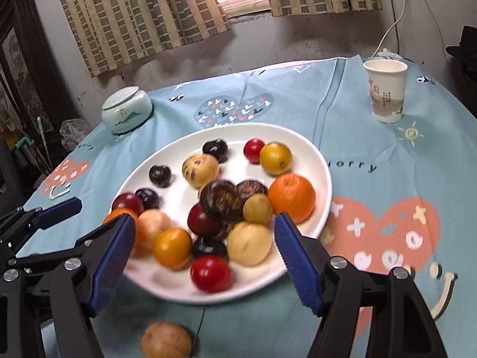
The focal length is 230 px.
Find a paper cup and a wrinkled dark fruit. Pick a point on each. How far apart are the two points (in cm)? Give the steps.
Paper cup: at (387, 75), depth ≈ 22.9 cm
Wrinkled dark fruit: at (216, 148), depth ≈ 31.7 cm
Offset in the image plane ≈ 24.9 cm
Depth offset = 31.7 - 22.9 = 8.8 cm
Straight-line distance = √(offset in the image plane² + depth offset²) = √(24.9² + 8.8²) = 26.4 cm
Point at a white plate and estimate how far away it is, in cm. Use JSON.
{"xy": [166, 284], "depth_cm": 18.9}
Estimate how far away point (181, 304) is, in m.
0.183
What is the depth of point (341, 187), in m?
0.226
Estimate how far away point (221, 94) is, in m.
0.525
